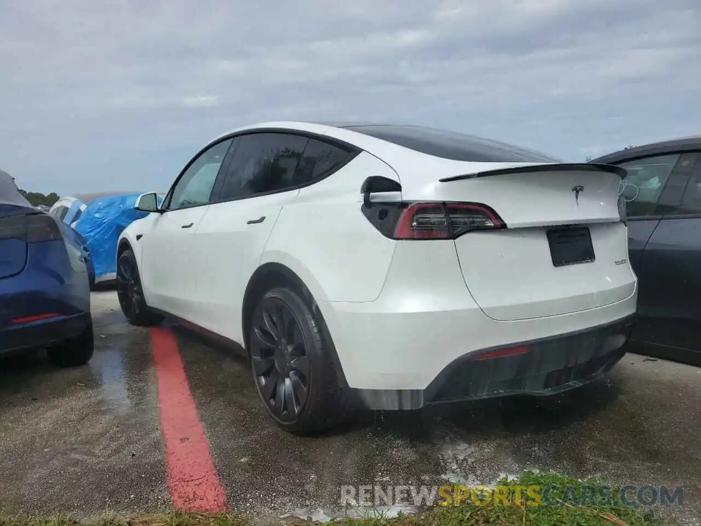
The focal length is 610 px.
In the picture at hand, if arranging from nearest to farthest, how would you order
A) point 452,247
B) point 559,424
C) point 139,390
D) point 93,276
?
1. point 452,247
2. point 559,424
3. point 139,390
4. point 93,276

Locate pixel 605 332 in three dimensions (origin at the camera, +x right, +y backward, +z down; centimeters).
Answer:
(117, -277, 32)

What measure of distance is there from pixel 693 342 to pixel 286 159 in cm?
256

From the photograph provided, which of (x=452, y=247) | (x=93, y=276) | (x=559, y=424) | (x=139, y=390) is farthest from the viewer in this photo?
(x=93, y=276)

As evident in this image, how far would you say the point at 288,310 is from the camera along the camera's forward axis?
2.88 m

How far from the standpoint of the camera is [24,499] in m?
2.46

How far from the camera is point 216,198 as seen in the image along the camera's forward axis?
3.97 metres

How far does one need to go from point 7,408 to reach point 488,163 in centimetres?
303

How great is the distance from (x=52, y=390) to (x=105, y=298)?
3778 mm

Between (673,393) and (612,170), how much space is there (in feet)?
5.00

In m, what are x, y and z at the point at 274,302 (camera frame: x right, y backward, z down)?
(-0.37, -2.97, 0.19)

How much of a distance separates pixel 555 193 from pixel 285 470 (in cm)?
168

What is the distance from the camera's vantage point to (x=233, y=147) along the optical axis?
13.1 ft

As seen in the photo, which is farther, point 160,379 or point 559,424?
point 160,379

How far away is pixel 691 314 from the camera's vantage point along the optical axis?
3492mm

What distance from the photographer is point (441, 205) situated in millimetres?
2398

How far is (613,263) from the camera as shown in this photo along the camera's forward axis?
2918 millimetres

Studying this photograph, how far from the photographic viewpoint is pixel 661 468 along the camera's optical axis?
2609 mm

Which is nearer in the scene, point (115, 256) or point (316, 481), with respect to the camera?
point (316, 481)

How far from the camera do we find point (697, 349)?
11.5 ft

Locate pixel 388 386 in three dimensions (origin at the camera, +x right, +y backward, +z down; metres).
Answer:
(0.15, -2.47, 0.50)

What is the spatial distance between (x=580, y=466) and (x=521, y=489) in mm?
412

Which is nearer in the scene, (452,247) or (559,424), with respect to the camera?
(452,247)
